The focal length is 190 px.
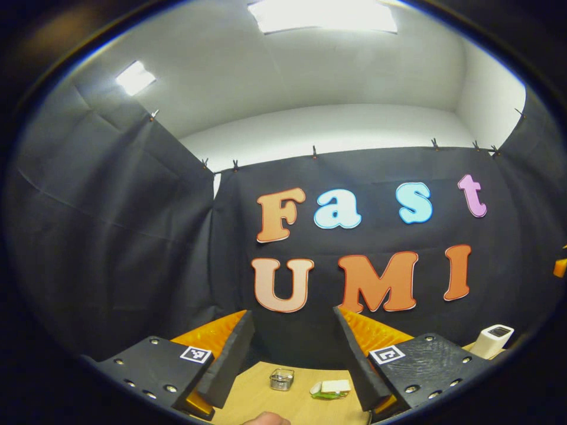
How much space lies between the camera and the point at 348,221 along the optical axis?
2.806 feet

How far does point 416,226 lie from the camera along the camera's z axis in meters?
0.723

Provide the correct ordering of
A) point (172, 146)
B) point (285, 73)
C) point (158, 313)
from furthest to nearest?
1. point (285, 73)
2. point (172, 146)
3. point (158, 313)

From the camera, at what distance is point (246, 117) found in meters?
2.095

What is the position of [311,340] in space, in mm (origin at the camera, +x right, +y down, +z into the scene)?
(123, 670, 674)

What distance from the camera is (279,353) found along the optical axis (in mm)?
683

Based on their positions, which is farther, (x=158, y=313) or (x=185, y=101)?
(x=185, y=101)

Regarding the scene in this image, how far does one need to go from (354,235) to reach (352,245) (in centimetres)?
5.2

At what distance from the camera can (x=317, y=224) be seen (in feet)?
2.962

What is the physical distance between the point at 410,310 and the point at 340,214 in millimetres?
634

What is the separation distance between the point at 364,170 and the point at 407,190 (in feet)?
0.889

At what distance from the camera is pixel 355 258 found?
0.781 meters

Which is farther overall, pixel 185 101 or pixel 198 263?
pixel 185 101

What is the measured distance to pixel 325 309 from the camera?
72.5cm

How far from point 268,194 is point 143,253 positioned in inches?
28.68

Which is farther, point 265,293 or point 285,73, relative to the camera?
point 285,73

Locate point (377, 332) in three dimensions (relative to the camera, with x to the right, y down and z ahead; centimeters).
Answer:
(6.5, 9.6, 9.5)

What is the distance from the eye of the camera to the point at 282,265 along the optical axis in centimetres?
87.3

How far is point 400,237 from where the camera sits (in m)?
0.741

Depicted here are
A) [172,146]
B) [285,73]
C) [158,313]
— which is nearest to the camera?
[158,313]

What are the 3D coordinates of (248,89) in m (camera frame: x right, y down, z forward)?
(-0.398, -1.555, 1.660)

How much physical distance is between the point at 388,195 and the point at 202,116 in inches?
91.04

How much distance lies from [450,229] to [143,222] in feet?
4.382
